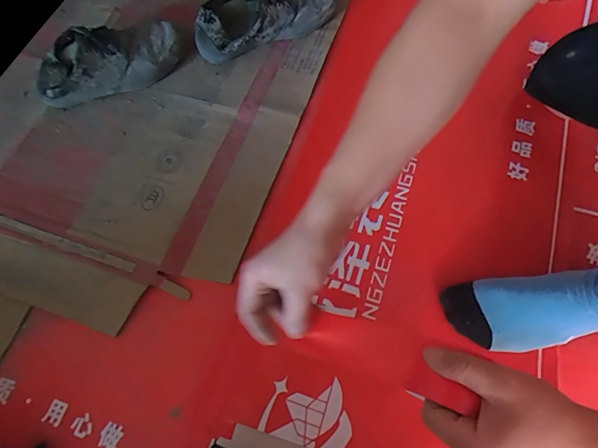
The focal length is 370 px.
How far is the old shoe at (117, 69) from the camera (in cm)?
62.4
